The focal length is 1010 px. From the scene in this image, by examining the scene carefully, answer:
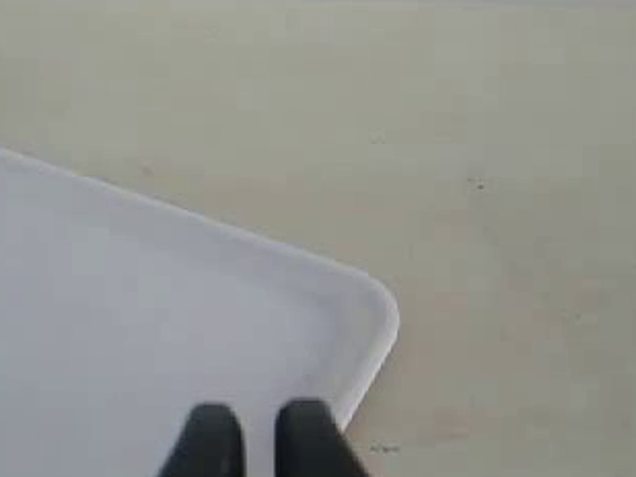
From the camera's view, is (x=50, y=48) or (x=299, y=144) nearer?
(x=299, y=144)

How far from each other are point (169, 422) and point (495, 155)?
0.23 meters

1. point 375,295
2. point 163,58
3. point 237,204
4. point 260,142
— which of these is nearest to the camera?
point 375,295

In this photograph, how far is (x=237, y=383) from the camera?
367 mm

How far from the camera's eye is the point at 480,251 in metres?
0.44

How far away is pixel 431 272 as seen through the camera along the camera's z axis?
42.8 centimetres

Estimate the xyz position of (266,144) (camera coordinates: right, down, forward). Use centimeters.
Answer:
(-2.6, -4.7, 50.5)

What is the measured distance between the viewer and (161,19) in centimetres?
62.2

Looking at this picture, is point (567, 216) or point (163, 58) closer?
point (567, 216)

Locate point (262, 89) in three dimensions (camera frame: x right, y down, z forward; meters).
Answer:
(-0.031, -0.082, 0.553)

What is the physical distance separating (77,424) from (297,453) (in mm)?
260

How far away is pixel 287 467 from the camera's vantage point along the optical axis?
100 millimetres

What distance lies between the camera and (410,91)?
560 mm

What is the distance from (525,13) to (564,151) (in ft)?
0.56

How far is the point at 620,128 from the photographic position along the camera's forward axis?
53.8cm

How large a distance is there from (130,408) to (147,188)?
0.461 feet

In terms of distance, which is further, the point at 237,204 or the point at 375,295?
the point at 237,204

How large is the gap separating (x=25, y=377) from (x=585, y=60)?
387 millimetres

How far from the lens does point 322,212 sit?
0.46 meters

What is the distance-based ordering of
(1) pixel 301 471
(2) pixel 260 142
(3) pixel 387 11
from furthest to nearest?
(3) pixel 387 11
(2) pixel 260 142
(1) pixel 301 471

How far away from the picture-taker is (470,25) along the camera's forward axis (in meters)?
0.64

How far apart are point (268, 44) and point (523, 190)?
0.640ft

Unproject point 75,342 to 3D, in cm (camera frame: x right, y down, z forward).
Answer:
(-9.1, 3.9, 37.9)
